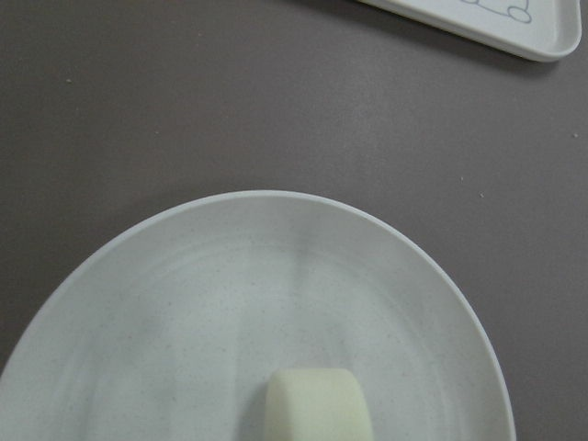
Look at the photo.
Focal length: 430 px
In camera coordinates, the spot at (158, 349) has a depth of 17.5 centimeters.
Taking depth into account, the spot at (121, 72) and the spot at (158, 349) are 13.6 centimeters apart.
The spot at (254, 14) lies at a distance from the spot at (310, 62) of about 4.2 centimeters.
The camera is separated from the spot at (13, 133) by 19.2 centimeters.
